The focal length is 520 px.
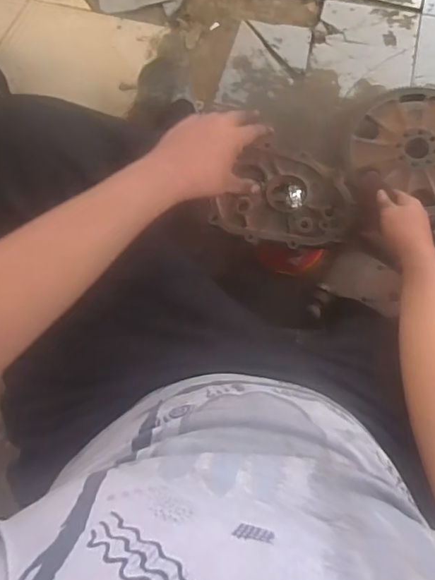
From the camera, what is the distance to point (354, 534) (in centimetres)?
32.7

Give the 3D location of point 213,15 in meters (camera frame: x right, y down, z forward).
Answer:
(-0.011, -0.677, 1.189)

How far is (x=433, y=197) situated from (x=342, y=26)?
0.52 m

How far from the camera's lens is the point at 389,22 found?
113.8cm

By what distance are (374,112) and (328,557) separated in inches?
35.46

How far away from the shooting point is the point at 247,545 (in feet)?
0.96

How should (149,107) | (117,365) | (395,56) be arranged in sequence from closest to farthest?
(117,365) → (149,107) → (395,56)

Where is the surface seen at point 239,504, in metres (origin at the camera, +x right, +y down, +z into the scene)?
(0.015, 0.119, 0.326)

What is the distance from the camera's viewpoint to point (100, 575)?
0.26 meters

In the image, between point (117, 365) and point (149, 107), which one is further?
point (149, 107)

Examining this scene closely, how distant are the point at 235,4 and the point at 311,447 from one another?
1.13 metres

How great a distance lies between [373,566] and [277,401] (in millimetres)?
169

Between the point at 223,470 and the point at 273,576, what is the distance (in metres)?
0.09

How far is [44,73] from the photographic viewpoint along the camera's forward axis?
3.746ft

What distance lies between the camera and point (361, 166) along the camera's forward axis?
3.212 feet

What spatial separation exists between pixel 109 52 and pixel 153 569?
3.792 feet

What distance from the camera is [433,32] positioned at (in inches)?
43.91

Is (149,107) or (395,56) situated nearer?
(149,107)

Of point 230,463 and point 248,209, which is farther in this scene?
point 248,209

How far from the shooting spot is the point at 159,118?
0.95 m

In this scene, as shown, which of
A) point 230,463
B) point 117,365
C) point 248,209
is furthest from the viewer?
point 248,209

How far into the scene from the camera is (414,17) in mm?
1134

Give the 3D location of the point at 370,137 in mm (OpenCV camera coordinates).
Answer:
(308, -309, 983)
